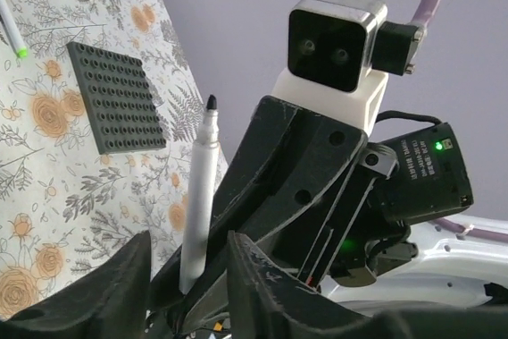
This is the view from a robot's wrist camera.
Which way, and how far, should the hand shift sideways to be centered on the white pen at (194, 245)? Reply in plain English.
Roughly 0.001 metres right for the white pen at (194, 245).

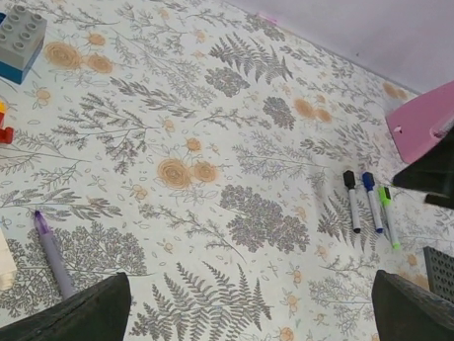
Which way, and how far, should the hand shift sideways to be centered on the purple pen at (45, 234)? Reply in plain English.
Roughly 0.184 metres left for the purple pen at (45, 234).

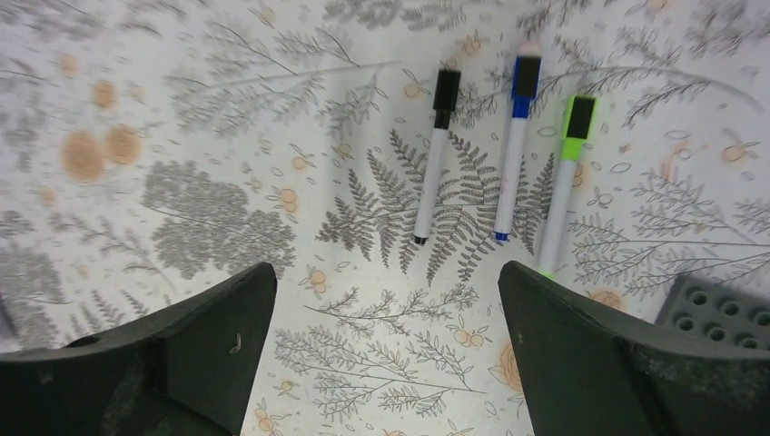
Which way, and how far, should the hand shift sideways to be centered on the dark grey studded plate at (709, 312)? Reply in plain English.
Roughly 0.177 metres right for the dark grey studded plate at (709, 312).

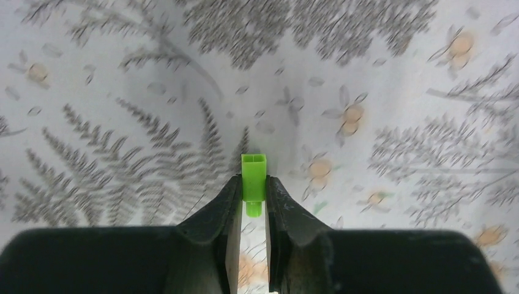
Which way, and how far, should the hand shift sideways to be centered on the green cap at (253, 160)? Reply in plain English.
Roughly 0.002 metres left for the green cap at (253, 160).

